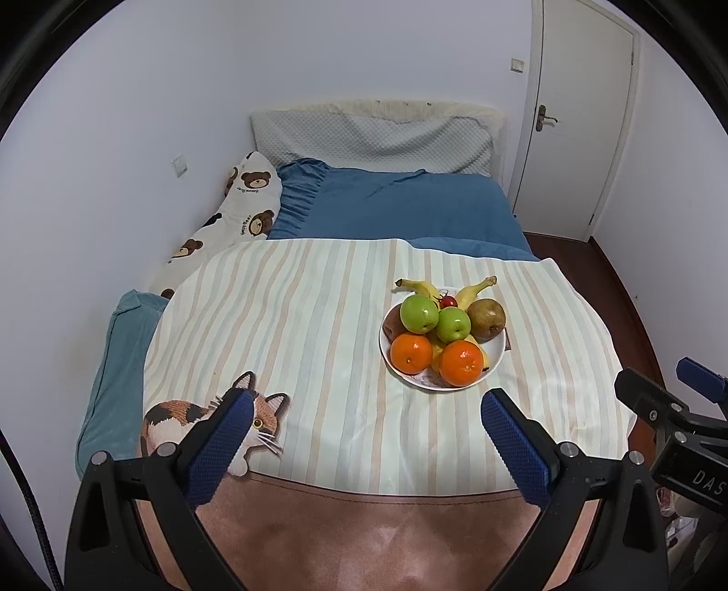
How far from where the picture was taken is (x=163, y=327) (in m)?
0.469

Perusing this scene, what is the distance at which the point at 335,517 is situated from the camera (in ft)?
0.927

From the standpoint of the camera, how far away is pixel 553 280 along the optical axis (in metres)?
0.471

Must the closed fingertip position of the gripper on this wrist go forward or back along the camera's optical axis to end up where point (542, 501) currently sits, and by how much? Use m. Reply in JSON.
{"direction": "back", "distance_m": 0.075}

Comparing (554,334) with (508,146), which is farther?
(508,146)

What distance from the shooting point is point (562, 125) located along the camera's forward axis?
113.4cm

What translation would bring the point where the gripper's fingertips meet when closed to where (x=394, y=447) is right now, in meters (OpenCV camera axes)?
(0.040, 0.150, 0.211)

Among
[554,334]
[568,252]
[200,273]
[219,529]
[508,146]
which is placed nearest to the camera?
[219,529]

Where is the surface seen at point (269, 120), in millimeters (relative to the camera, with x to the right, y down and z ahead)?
(-573, -1132, 1332)

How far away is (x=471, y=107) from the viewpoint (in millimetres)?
1180

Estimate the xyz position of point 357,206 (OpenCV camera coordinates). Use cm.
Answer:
(-3.1, -48.0, 125.1)

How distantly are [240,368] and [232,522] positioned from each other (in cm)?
23.9

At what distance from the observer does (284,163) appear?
4.986 ft

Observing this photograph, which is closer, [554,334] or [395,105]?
[554,334]

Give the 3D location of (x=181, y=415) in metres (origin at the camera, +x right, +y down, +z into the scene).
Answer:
(-0.286, 0.166, 0.347)

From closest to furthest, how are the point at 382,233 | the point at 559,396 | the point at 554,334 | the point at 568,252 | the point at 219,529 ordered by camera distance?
the point at 219,529 → the point at 559,396 → the point at 554,334 → the point at 382,233 → the point at 568,252

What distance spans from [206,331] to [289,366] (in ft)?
0.601

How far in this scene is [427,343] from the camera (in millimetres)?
388

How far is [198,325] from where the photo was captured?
0.460 meters

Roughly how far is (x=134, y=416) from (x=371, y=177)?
1.512 m

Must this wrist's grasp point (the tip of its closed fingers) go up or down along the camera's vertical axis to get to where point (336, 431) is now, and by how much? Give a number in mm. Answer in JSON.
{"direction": "down", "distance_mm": 132}

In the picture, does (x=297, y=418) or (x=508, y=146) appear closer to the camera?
(x=297, y=418)

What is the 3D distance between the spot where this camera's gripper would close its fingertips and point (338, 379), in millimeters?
274

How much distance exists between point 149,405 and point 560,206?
2.386m

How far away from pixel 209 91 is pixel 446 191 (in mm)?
1329

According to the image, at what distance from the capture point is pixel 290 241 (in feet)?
1.893

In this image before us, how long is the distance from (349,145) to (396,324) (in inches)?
55.24
